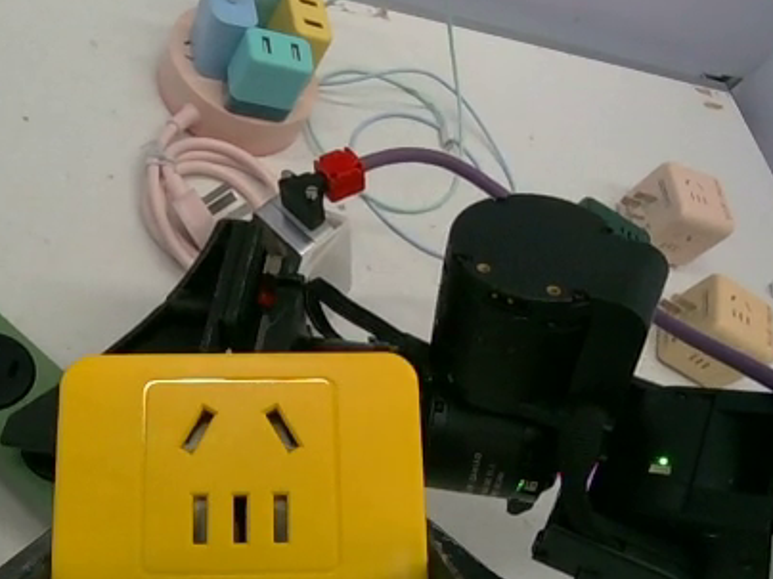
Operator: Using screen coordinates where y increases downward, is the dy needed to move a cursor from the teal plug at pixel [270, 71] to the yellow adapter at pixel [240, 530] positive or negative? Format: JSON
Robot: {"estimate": "positive"}
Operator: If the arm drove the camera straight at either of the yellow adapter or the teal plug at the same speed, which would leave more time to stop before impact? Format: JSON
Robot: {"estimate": "the teal plug"}
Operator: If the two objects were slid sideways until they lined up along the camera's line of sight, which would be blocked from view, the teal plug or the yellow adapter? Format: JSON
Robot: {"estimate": "the teal plug"}
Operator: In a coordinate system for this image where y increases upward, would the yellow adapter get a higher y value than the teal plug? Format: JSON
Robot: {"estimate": "no"}
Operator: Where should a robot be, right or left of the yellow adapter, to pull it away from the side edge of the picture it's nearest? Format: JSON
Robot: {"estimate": "right"}
